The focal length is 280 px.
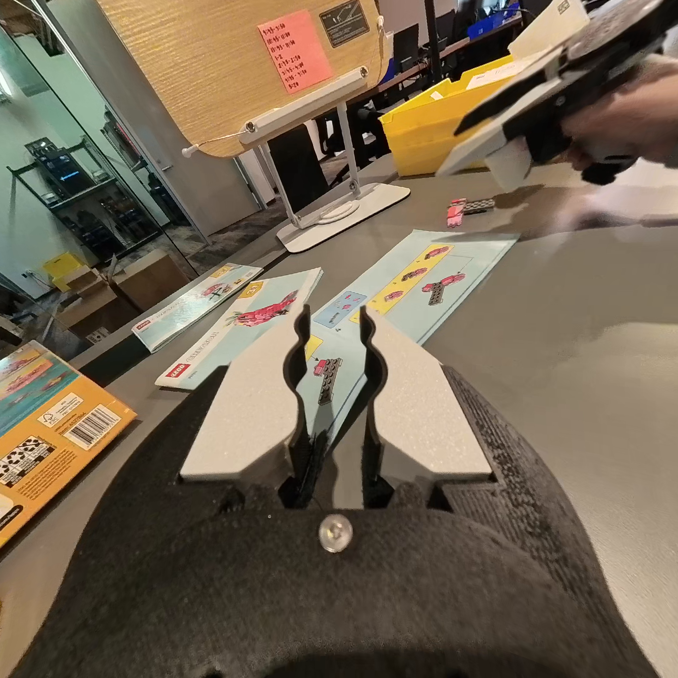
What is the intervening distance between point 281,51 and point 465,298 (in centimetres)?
41.9

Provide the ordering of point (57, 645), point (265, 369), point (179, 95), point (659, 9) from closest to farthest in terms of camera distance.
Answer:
1. point (57, 645)
2. point (265, 369)
3. point (659, 9)
4. point (179, 95)

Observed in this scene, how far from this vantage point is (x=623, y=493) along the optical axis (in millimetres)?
121

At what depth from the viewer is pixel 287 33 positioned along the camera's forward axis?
37.9 cm

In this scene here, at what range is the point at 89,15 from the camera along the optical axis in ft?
8.755

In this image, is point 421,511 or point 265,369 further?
point 265,369

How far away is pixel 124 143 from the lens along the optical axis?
4.440 meters

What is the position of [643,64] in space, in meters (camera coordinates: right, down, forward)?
(0.205, -0.185, 0.191)

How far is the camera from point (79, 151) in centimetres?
469.0

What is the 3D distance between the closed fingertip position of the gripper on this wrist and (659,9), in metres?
0.263

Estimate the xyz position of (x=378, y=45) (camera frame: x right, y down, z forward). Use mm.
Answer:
(59, -439, 426)

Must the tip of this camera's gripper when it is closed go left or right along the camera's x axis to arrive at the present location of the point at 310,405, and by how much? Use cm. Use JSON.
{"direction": "left", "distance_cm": 2.0}

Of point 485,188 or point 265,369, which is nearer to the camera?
point 265,369

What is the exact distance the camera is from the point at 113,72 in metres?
2.898

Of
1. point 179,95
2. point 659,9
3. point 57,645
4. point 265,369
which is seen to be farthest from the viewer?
point 179,95

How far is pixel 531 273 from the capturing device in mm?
234

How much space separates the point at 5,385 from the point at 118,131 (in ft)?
19.473

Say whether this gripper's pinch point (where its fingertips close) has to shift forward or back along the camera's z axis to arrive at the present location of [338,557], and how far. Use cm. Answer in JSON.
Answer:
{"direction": "back", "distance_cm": 10.5}

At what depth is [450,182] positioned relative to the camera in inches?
17.36

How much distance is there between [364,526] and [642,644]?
12.3cm

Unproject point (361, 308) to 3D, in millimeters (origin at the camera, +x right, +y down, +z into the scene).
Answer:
(11, -16, 147)

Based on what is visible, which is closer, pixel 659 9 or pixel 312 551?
pixel 312 551

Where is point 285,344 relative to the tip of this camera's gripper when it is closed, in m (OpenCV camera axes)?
(-0.020, 0.017, -0.048)

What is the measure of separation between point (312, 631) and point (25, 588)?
281 mm

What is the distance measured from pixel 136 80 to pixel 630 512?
4610mm

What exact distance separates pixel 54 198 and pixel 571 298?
7319 mm

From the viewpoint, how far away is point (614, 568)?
0.107 m
